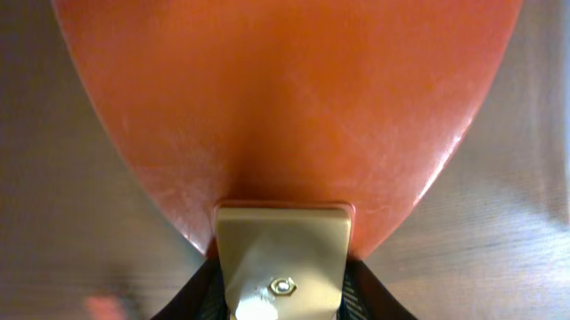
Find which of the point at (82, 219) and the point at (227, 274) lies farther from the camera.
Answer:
The point at (82, 219).
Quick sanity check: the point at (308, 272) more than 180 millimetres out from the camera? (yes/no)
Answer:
No.
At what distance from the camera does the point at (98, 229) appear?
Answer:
271 millimetres.
